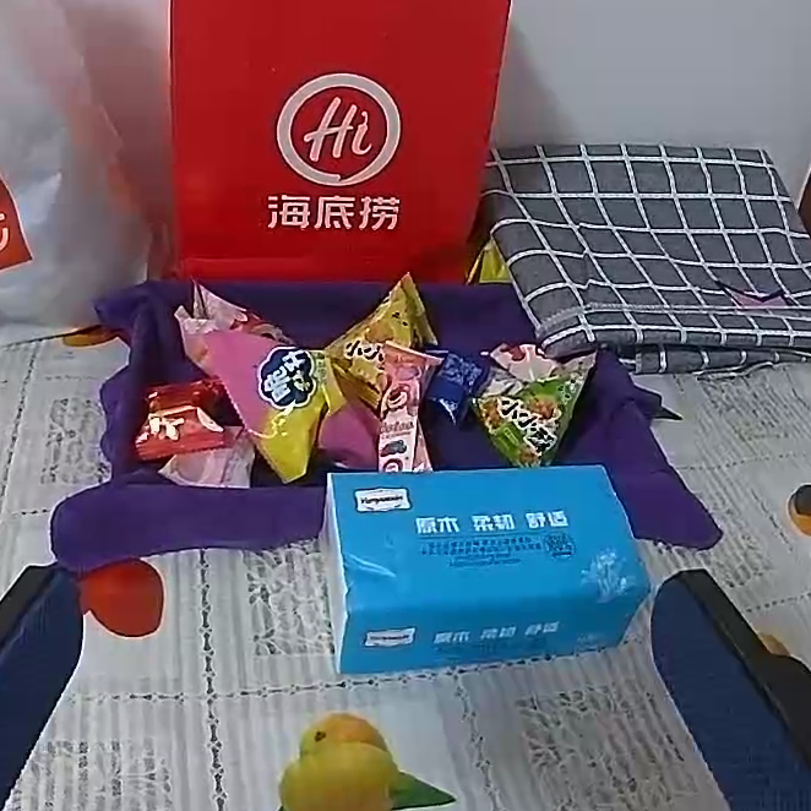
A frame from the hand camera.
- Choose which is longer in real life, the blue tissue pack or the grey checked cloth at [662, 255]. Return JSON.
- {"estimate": "grey checked cloth"}
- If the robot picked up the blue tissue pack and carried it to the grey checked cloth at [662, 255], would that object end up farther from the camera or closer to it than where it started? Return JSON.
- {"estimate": "farther"}
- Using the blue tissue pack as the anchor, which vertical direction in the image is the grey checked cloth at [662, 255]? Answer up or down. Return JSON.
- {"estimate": "up"}
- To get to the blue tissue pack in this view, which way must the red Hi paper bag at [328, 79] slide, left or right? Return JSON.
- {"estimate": "right"}
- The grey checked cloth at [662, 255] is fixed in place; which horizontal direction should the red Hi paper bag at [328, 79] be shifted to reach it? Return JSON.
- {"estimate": "right"}
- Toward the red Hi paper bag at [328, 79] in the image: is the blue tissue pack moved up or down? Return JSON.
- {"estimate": "up"}
